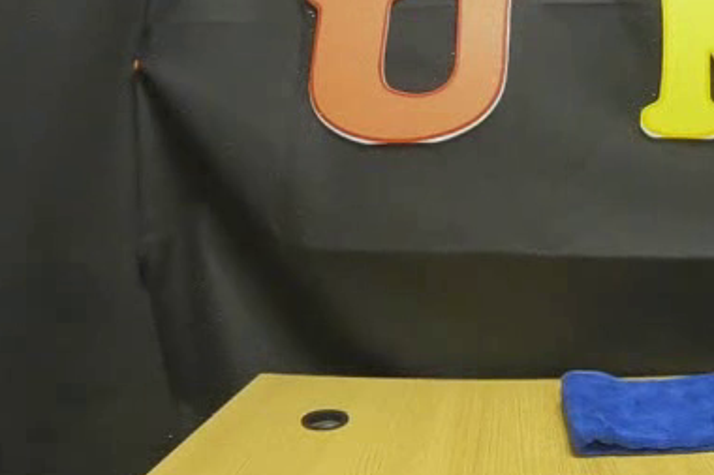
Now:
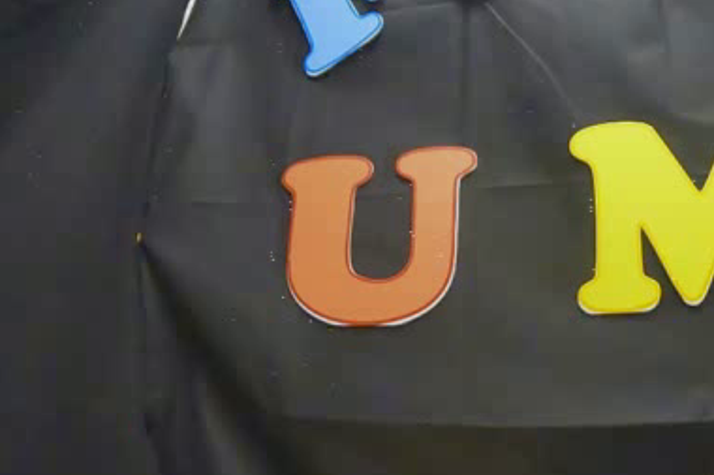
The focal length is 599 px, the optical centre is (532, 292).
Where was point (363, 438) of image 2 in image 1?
[395, 274]
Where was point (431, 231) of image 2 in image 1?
[478, 45]
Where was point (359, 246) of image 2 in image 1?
[394, 60]
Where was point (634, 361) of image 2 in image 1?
[695, 190]
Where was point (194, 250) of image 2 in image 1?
[201, 75]
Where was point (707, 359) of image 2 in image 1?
out of view
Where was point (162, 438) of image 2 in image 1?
[159, 289]
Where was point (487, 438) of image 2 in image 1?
[537, 272]
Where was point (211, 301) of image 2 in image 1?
[219, 129]
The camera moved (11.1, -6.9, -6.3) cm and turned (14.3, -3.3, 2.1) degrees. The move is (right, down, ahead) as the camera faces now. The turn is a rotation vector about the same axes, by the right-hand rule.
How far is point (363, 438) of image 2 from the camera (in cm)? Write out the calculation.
Same point in image 1: (395, 274)
Lens distortion: too large to triangulate
Estimated depth ≈ 81.0 cm
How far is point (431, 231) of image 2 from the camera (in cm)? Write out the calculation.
Same point in image 1: (478, 45)
Lens distortion: too large to triangulate
Estimated depth ≈ 85.1 cm
